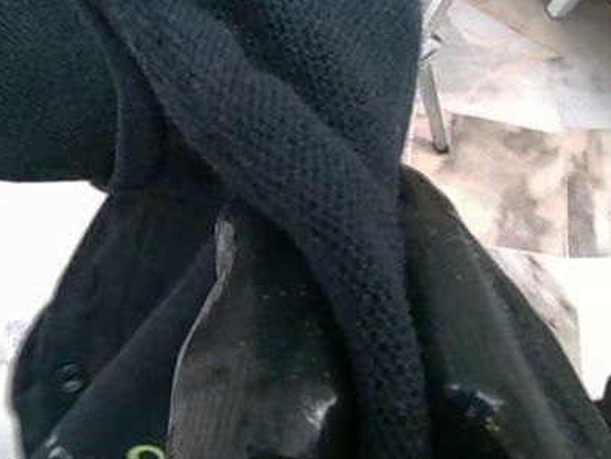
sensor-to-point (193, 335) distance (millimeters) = 63
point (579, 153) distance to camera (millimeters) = 1319
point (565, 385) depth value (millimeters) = 62
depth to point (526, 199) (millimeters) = 1212
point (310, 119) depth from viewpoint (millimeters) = 62
